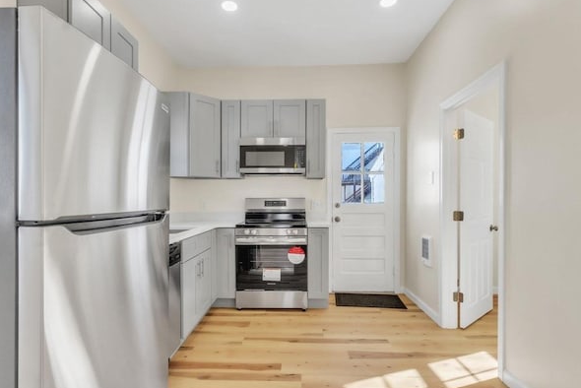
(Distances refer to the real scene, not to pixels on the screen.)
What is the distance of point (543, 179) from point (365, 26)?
2.16 meters

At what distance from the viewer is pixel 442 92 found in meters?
2.96

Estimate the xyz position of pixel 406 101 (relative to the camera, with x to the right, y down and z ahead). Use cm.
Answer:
(145, -116, 397)

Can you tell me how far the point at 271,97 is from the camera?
13.1ft

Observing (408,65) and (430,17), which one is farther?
(408,65)

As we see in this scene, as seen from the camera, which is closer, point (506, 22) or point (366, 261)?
point (506, 22)

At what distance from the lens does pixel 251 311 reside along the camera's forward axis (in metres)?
3.36

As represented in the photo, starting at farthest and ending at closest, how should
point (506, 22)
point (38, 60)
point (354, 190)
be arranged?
point (354, 190) > point (506, 22) > point (38, 60)

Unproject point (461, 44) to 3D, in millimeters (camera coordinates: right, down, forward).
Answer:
(1407, -1231, 2626)

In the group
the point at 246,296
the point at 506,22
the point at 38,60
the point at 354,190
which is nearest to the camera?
the point at 38,60

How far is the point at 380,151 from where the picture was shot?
4007 millimetres

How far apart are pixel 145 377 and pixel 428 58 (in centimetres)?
359

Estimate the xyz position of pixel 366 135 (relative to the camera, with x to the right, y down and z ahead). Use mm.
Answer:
(965, -744, 4002)

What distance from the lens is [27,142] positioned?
812 millimetres

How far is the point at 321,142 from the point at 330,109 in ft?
1.96

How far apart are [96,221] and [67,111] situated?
0.37 meters

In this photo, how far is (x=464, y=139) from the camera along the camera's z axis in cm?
297

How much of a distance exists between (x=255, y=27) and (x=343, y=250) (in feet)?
8.99

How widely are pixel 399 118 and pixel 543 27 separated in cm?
226

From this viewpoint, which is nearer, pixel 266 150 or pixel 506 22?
pixel 506 22

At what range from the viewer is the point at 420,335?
280cm

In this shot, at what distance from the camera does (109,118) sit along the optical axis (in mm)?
1071

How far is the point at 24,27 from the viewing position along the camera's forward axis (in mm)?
825
